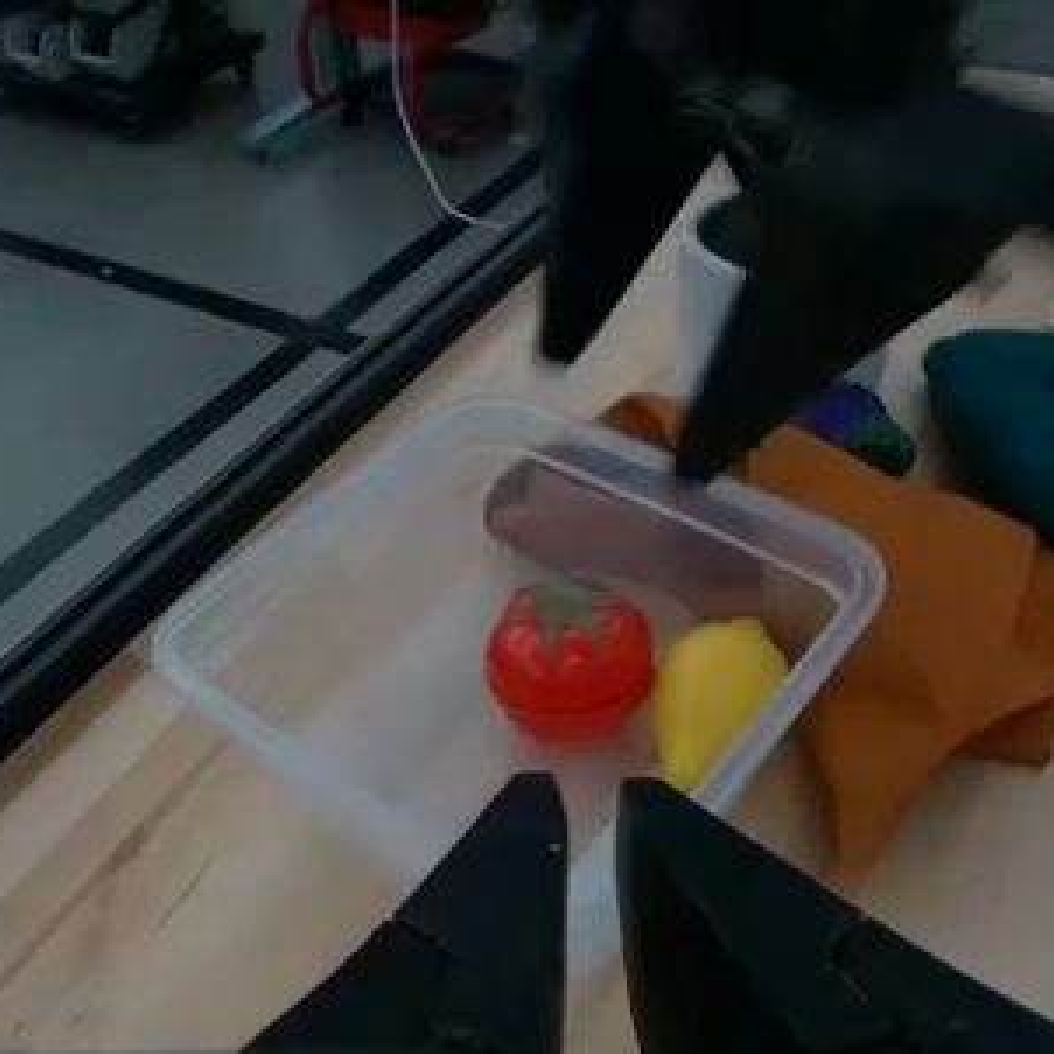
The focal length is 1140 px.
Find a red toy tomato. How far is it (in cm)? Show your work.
Pixel: (569, 646)
Opposite edges: (488, 661), (649, 661)
Apparent size = 649 - 488 = 161 px
Actual size ≈ 5.0 cm
Depth = focal length · actual size / apparent size = 1140 · 5.0 / 161 = 35.4 cm
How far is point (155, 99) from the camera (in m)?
3.488
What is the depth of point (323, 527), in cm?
38.2
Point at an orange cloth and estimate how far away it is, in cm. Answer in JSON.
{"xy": [1006, 628], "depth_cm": 34.3}
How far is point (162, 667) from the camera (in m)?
0.332
